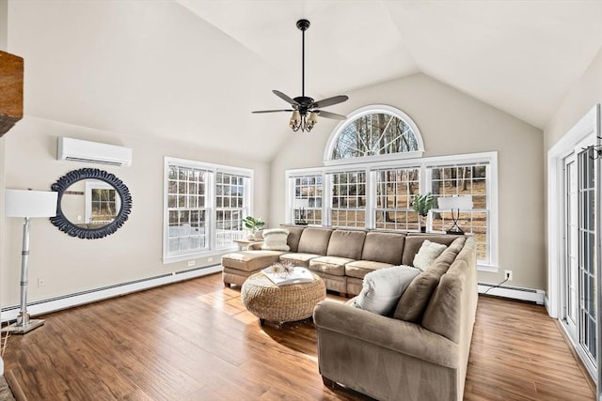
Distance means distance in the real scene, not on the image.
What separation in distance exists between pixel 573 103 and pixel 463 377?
2604mm

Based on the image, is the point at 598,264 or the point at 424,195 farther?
the point at 424,195

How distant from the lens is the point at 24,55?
10.0 ft

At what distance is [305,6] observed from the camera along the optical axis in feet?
10.1

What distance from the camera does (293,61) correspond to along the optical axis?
175 inches

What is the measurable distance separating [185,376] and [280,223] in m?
4.64

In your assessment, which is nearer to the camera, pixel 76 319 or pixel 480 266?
pixel 76 319

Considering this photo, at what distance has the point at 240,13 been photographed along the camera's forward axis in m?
3.25

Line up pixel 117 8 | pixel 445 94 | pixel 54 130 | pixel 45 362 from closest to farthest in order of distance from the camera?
pixel 45 362, pixel 117 8, pixel 54 130, pixel 445 94

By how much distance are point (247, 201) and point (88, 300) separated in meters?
3.51

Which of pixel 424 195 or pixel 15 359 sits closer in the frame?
pixel 15 359

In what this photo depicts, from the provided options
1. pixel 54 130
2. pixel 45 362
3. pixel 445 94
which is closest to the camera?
pixel 45 362

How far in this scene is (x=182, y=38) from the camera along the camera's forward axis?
144 inches

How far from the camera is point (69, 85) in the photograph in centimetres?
354

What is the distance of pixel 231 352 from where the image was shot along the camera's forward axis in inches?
110

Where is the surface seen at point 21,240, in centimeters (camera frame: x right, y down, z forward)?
(-341, 49, 357)

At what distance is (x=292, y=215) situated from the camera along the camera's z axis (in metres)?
6.81

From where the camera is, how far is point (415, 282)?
204 cm

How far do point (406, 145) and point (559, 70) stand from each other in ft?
8.99

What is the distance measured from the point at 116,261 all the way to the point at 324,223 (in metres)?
3.79

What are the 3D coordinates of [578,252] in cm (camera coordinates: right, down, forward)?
(282, 53, 299)

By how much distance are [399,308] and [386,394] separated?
22.1 inches

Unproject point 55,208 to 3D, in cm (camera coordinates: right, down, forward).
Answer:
(-284, 9, 339)
